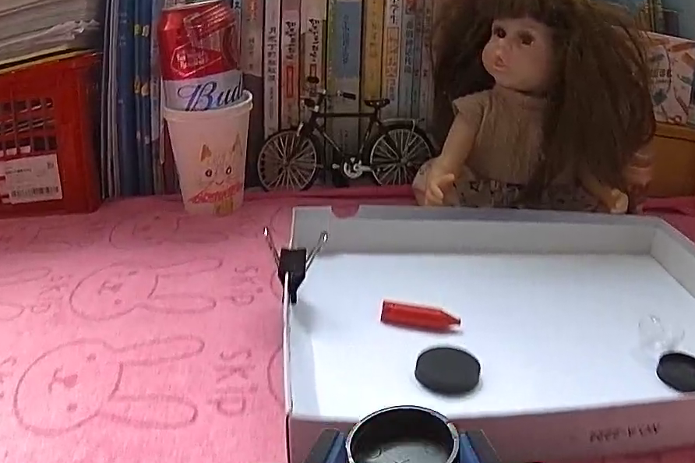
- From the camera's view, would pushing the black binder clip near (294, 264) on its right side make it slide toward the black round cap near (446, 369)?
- No
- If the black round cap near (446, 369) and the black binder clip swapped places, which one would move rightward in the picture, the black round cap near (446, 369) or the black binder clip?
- The black binder clip
